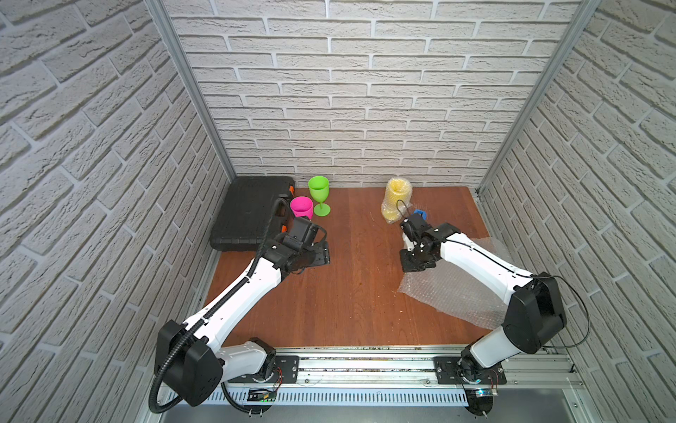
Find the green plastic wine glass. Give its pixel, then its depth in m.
(319, 186), 1.043 m
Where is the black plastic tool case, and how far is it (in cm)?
(253, 214), 103.9 cm
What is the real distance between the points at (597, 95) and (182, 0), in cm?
116.8
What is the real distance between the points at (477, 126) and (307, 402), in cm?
112.1
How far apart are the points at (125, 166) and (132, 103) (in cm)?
16.0
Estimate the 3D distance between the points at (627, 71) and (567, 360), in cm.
81.6
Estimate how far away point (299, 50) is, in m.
0.806
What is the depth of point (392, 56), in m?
0.819
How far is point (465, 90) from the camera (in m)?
0.903
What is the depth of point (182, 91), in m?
0.849
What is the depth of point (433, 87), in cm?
89.9
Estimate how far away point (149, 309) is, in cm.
71.4
